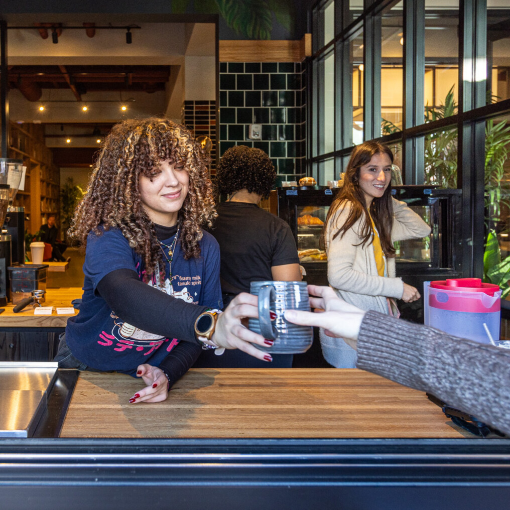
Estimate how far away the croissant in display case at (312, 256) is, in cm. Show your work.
Edge pixels: (298, 255), (326, 254)
Real span ≈ 17.6 cm
Span in pixels = sqrt((326 - 298)^2 + (255 - 254)^2) = 28 px
Focal length ≈ 520 px
Distance from the camera = focal length * real span / span in pixels = 520 * 17.6 / 28 = 326.9 cm
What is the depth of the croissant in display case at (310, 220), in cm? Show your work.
Edge pixels: (297, 221), (323, 222)
Real span ≈ 16.4 cm
Span in pixels = sqrt((323 - 297)^2 + (222 - 221)^2) = 26 px
Distance from the camera = focal length * real span / span in pixels = 520 * 16.4 / 26 = 328.0 cm
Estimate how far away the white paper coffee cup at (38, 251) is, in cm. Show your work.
Edge pixels: (37, 241), (37, 264)
Real span ≈ 14.1 cm
Span in pixels = 264 - 241 = 23 px
Distance from the camera = focal length * real span / span in pixels = 520 * 14.1 / 23 = 318.8 cm
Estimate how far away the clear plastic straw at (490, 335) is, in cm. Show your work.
Edge pixels: (482, 323), (495, 346)
Real span ≈ 6.5 cm
Span in pixels = sqrt((495 - 482)^2 + (346 - 323)^2) = 26 px
Distance from the camera = focal length * real span / span in pixels = 520 * 6.5 / 26 = 130.0 cm
